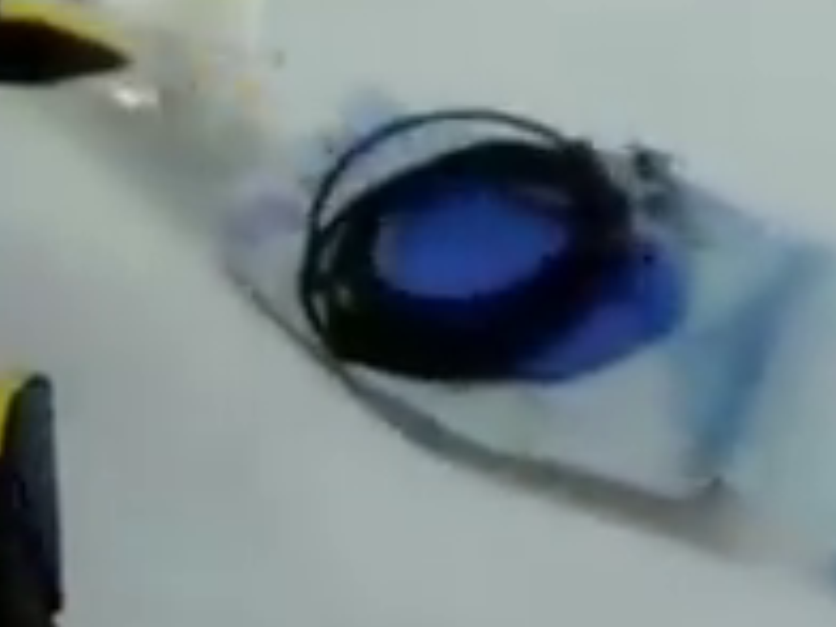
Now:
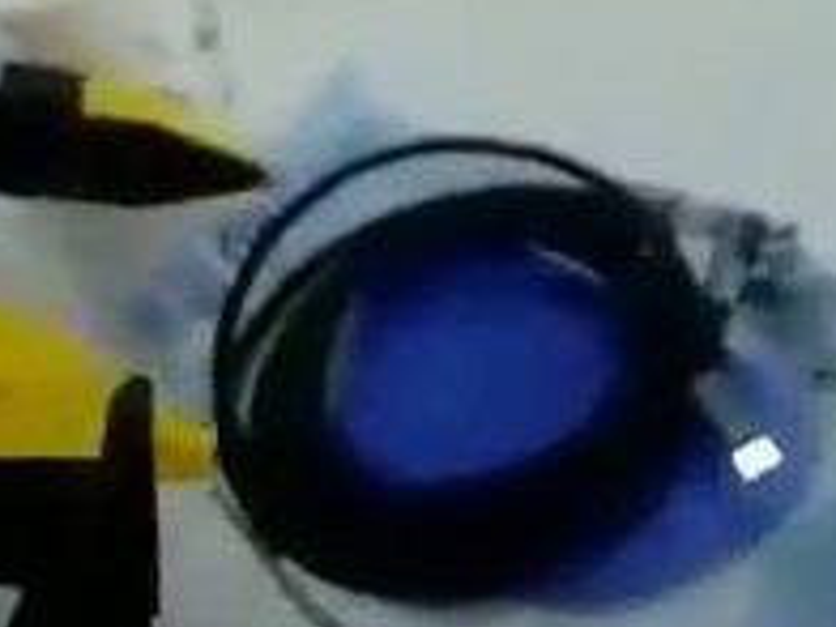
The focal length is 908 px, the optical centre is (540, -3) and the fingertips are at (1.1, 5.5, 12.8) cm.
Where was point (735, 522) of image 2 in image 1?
[642, 326]
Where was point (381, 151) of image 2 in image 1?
[399, 122]
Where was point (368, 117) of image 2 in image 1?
[389, 105]
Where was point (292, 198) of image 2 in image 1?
[342, 154]
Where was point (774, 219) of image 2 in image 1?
[663, 163]
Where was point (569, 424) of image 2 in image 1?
[528, 275]
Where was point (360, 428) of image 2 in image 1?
[393, 282]
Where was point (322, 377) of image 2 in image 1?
[371, 255]
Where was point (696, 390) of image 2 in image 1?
[613, 253]
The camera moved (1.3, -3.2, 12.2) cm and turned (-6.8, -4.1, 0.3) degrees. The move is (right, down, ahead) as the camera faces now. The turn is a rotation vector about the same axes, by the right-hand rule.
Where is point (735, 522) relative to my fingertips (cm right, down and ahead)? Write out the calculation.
In image 1: (642, 326)
Lens distortion: too large to triangulate
Depth by eye ≈ 15.2 cm
Right of the camera ≈ 3.8 cm
Down from the camera ≈ 10.2 cm
Offset = (right, down, depth) - fingertips = (3.8, 10.2, 15.2) - (1.1, 5.5, 12.8) = (2.7, 4.7, 2.4) cm
Would the fingertips close on that exact spot? no
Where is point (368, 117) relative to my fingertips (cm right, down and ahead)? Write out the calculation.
In image 1: (389, 105)
Lens distortion: small
Without the rotation = (389, 105) rotated by (6.8, 4.1, -0.3) degrees = (456, -3)
Parallax in y = -3 - 117 = -120 px
Pixels from centre = -3 - (-3) = 0 px
Depth = (focal length * move down - pixels from centre * move ahead) / parallax = (908 * (-3.2) - 0 * 12.2) / (-120) = (-2905.6 - 0) / (-120) = -2905.6 / (-120) = 24.2 cm
Right of the camera = (x - centre x) * depth / focal length = (368 - 540) * 24.2 / 908 = -4.6 cm
Down from the camera = (y - centre y) * depth / focal length = (117 - (-3)) * 24.2 / 908 = 3.2 cm
Offset = (right, down, depth) - fingertips = (-4.6, 3.2, 24.2) - (1.1, 5.5, 12.8) = (-5.7, -2.3, 11.4) cm
Would the fingertips close on that exact spot? no
